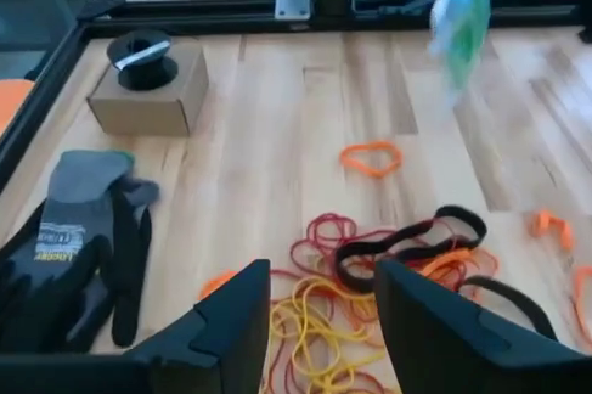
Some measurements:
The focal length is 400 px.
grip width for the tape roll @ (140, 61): 5.3 cm
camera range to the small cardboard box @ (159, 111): 42.4 cm
